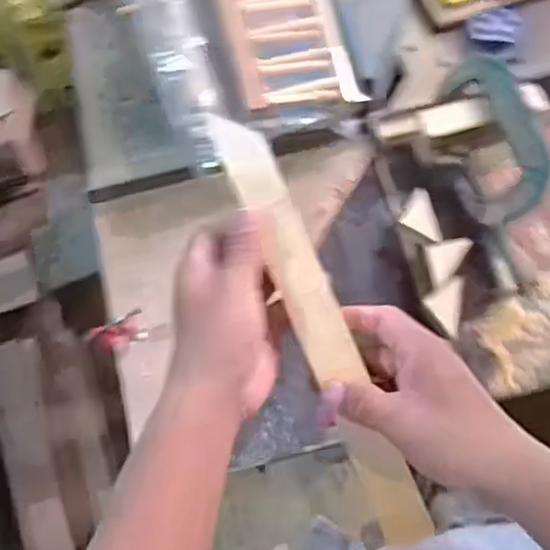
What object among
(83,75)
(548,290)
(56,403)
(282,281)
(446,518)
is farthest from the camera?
(56,403)

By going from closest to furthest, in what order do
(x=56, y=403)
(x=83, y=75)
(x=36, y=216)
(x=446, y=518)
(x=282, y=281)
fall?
(x=282, y=281), (x=446, y=518), (x=83, y=75), (x=56, y=403), (x=36, y=216)

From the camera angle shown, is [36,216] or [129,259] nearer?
[129,259]

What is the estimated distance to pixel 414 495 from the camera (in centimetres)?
46.4

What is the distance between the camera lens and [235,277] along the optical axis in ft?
1.485

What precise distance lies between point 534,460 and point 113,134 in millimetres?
541

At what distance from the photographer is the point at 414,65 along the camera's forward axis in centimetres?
76.3

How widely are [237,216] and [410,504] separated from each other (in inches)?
8.53

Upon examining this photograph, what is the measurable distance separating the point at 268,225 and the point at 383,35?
345 millimetres

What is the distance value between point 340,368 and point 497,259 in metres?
0.292

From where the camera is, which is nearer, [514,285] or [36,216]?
[514,285]

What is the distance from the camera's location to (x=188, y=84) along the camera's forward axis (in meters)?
0.693

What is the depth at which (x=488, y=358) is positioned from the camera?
0.661m

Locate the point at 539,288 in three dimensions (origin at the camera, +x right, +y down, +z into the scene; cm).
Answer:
(25.5, 1.3, 67.9)

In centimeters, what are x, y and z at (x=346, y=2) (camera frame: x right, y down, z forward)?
(7.3, -27.7, 70.0)

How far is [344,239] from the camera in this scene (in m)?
0.719

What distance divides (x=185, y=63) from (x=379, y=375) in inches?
15.18

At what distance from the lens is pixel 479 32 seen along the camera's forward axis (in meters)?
0.755

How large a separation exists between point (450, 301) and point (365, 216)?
12.6 cm

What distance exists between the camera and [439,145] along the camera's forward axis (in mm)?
713

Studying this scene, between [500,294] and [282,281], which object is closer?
[282,281]

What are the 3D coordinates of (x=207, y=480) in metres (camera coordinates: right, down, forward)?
(-0.039, 0.119, 0.423)

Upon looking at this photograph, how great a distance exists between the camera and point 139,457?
41.7cm
